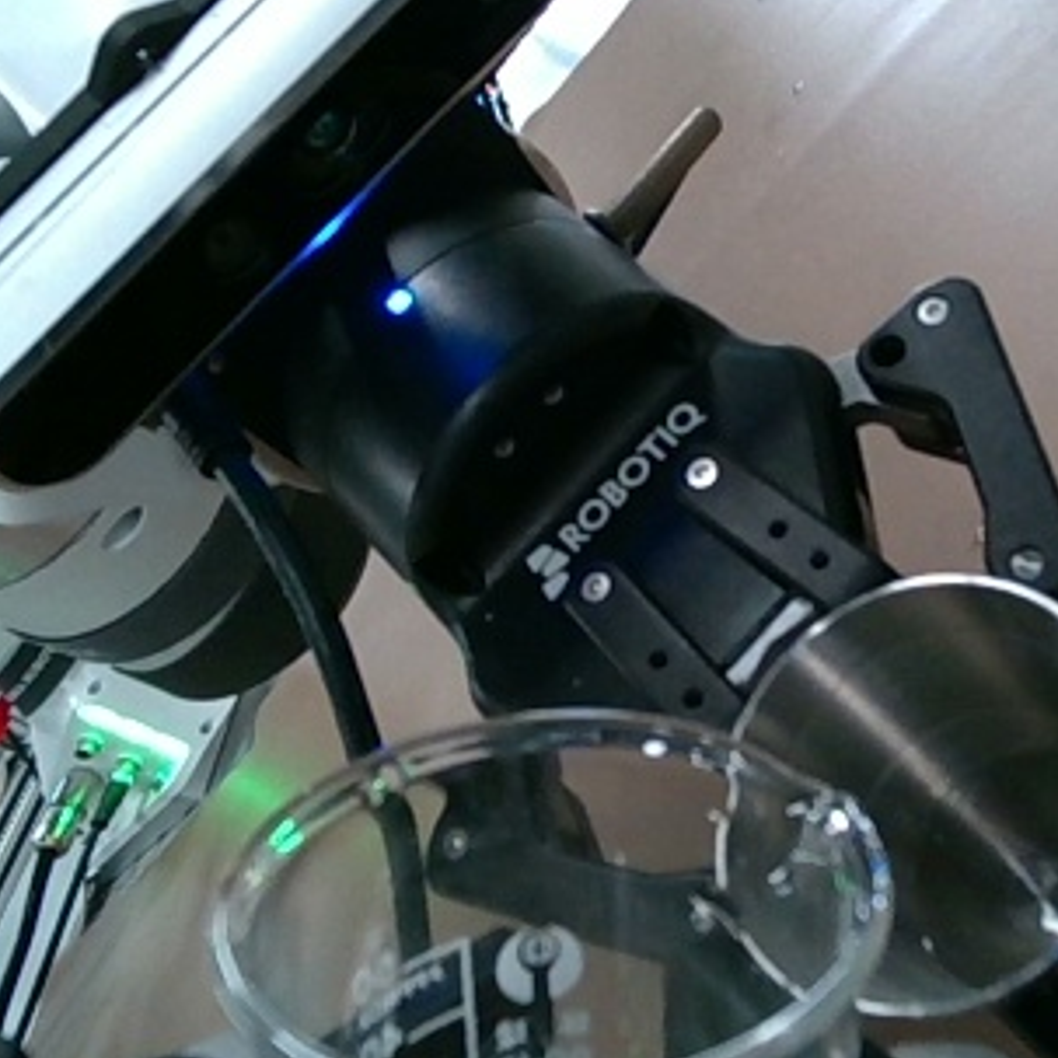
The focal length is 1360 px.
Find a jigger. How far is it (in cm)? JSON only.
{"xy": [958, 794], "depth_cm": 17.3}
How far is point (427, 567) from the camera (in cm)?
22.3
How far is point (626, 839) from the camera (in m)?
0.14
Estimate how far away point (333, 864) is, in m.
0.13
